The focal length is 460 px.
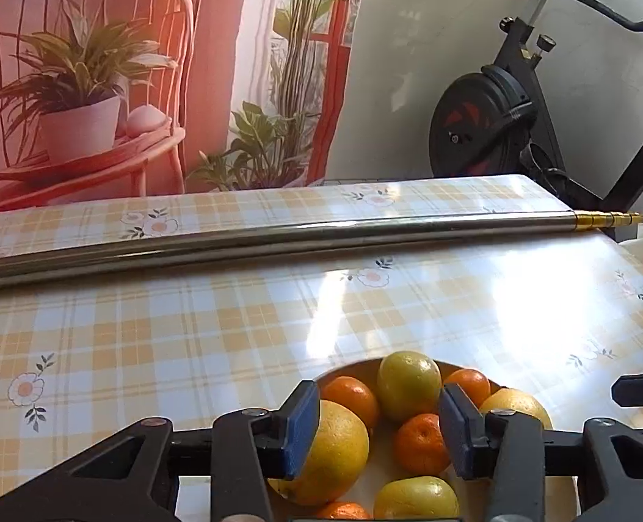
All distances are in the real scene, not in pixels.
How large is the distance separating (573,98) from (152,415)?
1.481 meters

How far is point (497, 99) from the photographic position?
4.007 feet

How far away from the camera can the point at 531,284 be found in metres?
0.447

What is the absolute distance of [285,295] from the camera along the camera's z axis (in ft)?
1.276

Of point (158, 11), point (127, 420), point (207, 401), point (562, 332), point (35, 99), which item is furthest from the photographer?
point (158, 11)

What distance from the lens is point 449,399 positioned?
0.128 metres

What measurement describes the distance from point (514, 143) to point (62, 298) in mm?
1191

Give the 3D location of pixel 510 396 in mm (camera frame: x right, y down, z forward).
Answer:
(116, 84, 255)

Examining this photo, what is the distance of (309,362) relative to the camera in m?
0.330

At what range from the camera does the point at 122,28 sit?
0.563 meters

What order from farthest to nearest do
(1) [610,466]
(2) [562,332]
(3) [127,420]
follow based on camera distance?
(2) [562,332]
(3) [127,420]
(1) [610,466]

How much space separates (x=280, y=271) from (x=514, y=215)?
0.294 m

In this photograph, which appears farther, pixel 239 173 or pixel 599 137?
pixel 599 137

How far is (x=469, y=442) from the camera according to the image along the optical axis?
99mm

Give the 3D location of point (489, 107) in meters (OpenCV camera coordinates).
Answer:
(0.495, -0.471, 1.256)

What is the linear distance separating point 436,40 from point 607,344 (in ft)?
4.544

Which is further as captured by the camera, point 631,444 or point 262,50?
point 262,50

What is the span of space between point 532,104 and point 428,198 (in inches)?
30.34

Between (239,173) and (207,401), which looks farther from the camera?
(239,173)

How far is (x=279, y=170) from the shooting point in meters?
1.048

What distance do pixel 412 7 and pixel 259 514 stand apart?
159.9 cm

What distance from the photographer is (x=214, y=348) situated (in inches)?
12.95

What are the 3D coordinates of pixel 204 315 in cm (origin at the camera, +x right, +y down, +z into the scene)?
(-9.5, 4.3, 35.6)
